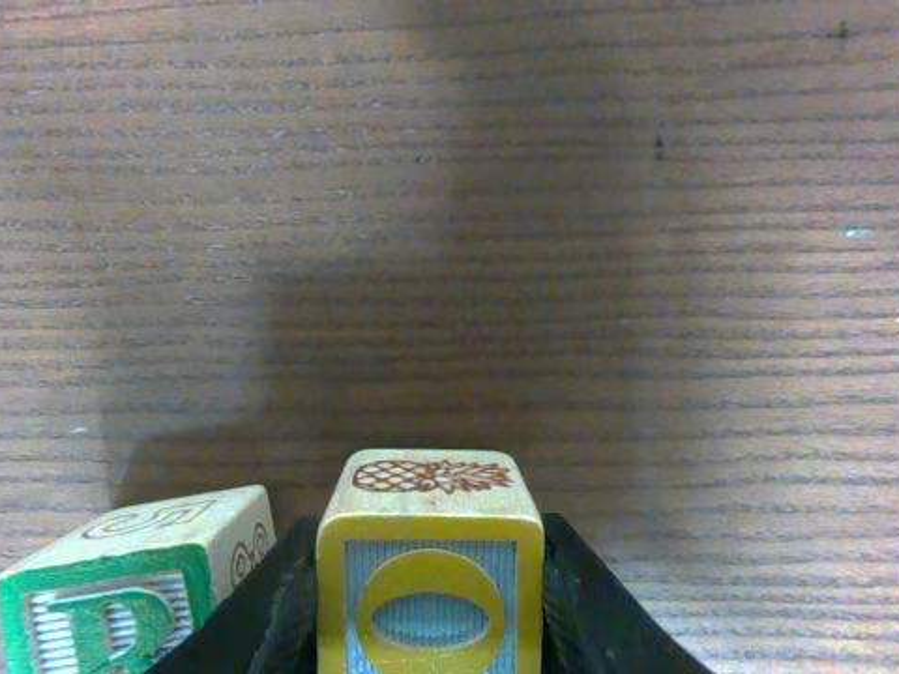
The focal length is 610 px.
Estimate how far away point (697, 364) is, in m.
0.109
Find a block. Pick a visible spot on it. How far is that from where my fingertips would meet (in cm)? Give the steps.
Where the fingertips would meet: at (412, 553), depth: about 9.5 cm
Block: at (427, 549), depth: about 7.8 cm
Ahead = object depth - fingertip depth = 7.8 - 9.5 = -1.7 cm
Right of the fingertips: about 0.2 cm
Down from the fingertips: about -0.7 cm
Total distance = sqrt(ahead^2 + right^2 + down^2) = sqrt((-1.7)^2 + 0.2^2 + (-0.7)^2) = 1.8 cm
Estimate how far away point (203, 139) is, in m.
0.110
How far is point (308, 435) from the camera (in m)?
0.111
